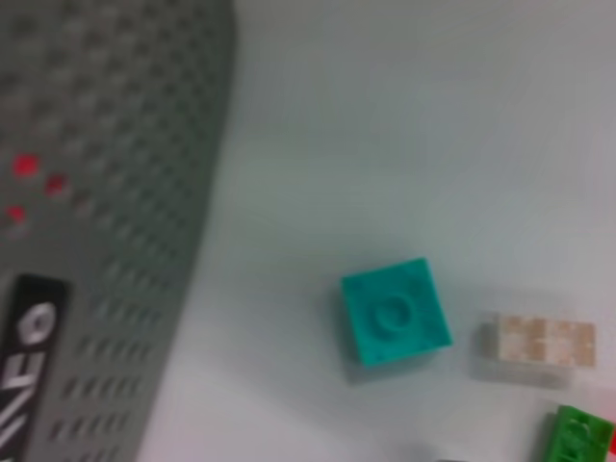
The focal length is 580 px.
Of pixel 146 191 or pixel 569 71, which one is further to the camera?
pixel 569 71

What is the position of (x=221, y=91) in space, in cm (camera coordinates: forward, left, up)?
(21.1, 2.9, 5.1)

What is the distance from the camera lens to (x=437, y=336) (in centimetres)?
20.1

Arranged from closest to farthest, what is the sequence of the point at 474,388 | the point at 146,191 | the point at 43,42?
the point at 43,42 < the point at 146,191 < the point at 474,388

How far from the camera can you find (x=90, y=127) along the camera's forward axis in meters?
0.12

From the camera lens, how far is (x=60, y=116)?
0.11 m

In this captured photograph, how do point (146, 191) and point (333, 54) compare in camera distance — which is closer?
point (146, 191)

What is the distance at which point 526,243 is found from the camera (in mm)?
214

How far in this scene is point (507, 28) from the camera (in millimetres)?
229

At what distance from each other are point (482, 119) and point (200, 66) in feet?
0.35

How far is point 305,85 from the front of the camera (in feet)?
0.76

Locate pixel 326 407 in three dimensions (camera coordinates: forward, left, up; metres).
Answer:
(0.207, -0.009, -0.061)

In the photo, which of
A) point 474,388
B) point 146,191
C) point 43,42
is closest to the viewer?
point 43,42

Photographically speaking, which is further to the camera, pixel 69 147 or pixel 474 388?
pixel 474 388

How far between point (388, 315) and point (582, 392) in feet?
0.23

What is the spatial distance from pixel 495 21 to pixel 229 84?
0.11 m

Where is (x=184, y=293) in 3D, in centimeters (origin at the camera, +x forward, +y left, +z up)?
(20.7, 4.1, -2.1)

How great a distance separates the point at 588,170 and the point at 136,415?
7.04 inches

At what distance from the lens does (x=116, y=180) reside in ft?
0.45

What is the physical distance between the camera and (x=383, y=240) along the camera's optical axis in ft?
0.71

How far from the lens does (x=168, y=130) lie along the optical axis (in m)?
0.16

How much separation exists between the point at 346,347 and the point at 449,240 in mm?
55
